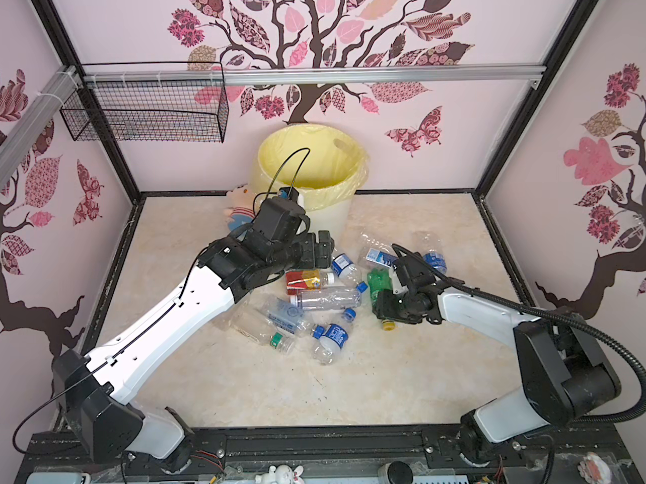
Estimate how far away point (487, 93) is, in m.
1.05
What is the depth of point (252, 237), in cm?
54.7
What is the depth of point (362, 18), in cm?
86.0
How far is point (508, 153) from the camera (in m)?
1.13
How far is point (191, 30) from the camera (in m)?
0.87
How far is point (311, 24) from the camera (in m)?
0.87
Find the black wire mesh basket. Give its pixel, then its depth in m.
(185, 109), 0.810 m
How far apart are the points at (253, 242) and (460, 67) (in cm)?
77.1
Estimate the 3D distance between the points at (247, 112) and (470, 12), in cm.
60.7
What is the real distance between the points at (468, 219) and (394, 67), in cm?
53.3
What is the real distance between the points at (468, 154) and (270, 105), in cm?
67.4
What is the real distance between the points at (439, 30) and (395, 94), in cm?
18.5
